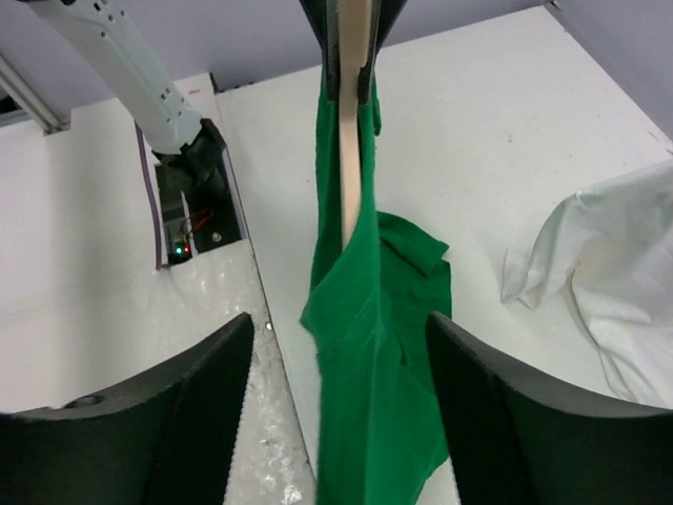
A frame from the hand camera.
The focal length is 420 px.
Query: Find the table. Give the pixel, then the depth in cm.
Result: column 484, row 200, 64.2 cm
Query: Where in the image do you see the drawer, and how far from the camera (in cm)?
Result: drawer not visible
